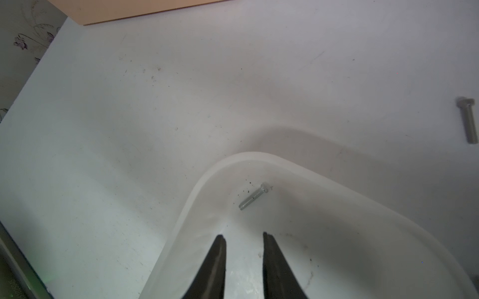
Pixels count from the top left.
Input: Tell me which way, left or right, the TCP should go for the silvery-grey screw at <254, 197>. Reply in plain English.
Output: The silvery-grey screw at <254, 197> is positioned to the gripper's right.
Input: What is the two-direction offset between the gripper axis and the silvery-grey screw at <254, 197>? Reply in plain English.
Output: Aligning the claw with the silvery-grey screw at <254, 197> in the end effector's frame takes 14 millimetres right and 28 millimetres down.
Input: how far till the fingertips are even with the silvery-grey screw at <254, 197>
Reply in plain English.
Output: The forward distance from the fingertips along the gripper's pointing direction to the silvery-grey screw at <254, 197> is 68 millimetres.
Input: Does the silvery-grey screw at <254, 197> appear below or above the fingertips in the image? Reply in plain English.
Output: In the image, the silvery-grey screw at <254, 197> is above the fingertips.
